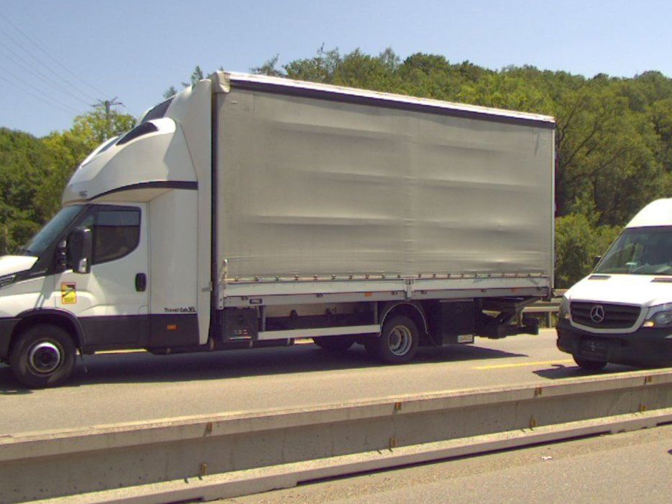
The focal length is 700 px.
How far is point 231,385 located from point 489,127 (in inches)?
227

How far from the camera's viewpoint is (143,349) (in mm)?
8727

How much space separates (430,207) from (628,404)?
4631 millimetres

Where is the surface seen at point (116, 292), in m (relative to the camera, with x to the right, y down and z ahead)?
(-2.69, 0.48, 8.49)

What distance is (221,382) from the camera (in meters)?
8.72

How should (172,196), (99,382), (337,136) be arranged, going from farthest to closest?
(337,136)
(172,196)
(99,382)

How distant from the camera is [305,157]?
9542 millimetres

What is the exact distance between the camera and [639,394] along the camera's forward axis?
6.92 metres

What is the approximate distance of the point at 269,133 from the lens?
928cm

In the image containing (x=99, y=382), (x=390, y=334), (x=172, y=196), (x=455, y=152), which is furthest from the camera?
(x=390, y=334)

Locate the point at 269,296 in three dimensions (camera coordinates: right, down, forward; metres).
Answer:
(-0.89, 0.56, 9.36)

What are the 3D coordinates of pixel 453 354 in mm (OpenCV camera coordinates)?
(1851, 1566, 11203)

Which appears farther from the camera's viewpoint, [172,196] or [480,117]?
[480,117]

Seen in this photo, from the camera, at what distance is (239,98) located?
950 cm

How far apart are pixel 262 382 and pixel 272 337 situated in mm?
1500

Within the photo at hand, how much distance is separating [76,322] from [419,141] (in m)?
5.48

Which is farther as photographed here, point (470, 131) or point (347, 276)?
point (470, 131)

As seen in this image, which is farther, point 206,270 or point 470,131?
point 470,131

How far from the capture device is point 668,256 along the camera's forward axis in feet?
38.5

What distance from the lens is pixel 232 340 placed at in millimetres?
9316

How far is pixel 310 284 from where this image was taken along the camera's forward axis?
9.64m

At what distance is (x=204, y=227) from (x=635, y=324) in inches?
239

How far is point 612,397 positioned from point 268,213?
471 cm
